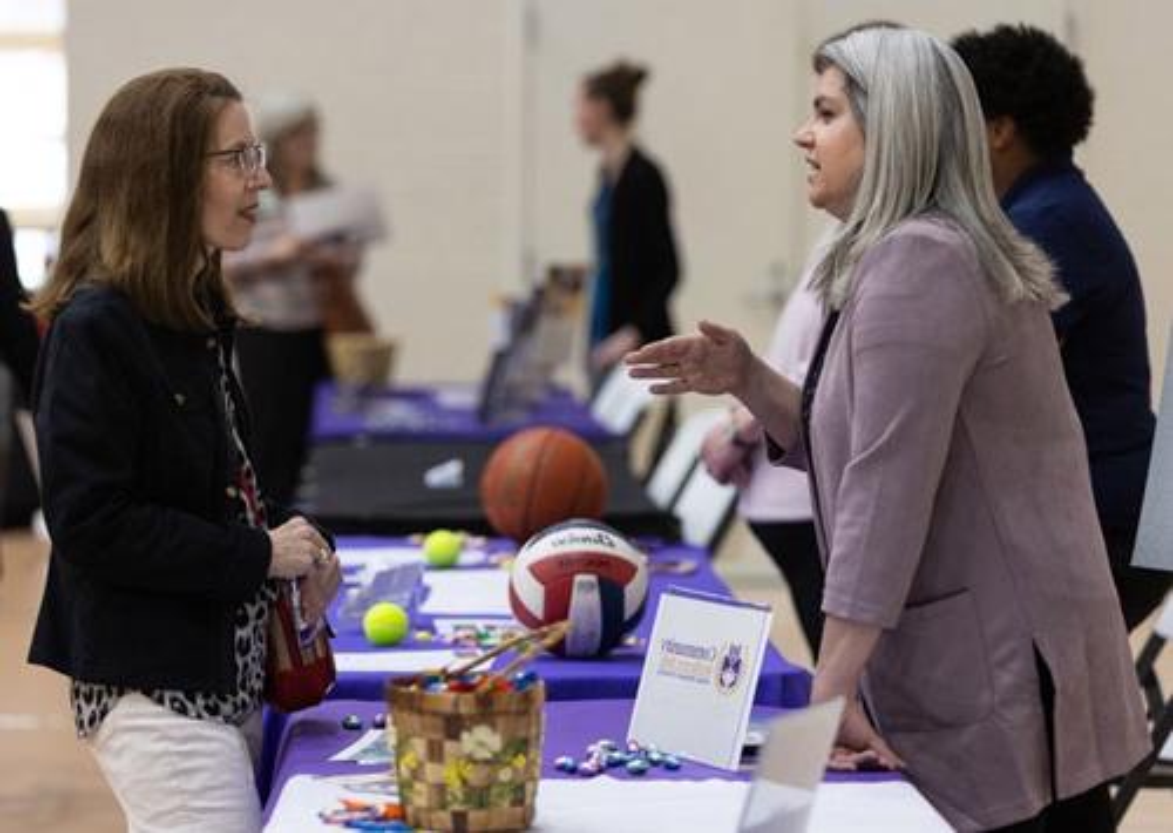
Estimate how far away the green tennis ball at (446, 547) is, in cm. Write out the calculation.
Endpoints: (422, 548), (463, 548)
Real size ≈ 7.5 cm
Apparent size = 463 − 422 = 41 px
Focal length ≈ 3260 px
Distance from the camera = focal length × real size ÷ apparent size = 3260 × 7.5 ÷ 41 = 596.3 cm
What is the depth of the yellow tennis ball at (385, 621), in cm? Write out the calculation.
Endpoints: (362, 624), (409, 624)
Real size ≈ 6.9 cm
Apparent size = 409 − 362 = 47 px
Distance from the camera = focal length × real size ÷ apparent size = 3260 × 6.9 ÷ 47 = 478.6 cm
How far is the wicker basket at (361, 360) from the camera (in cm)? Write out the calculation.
Endpoints: (327, 351), (396, 351)
Real size ≈ 24.1 cm
Apparent size = 396 − 327 = 69 px
Distance from the camera = focal length × real size ÷ apparent size = 3260 × 24.1 ÷ 69 = 1138.6 cm
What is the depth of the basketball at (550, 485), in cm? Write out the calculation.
Endpoints: (479, 485), (607, 485)
Real size ≈ 24.6 cm
Apparent size = 607 − 479 = 128 px
Distance from the camera = focal length × real size ÷ apparent size = 3260 × 24.6 ÷ 128 = 626.5 cm
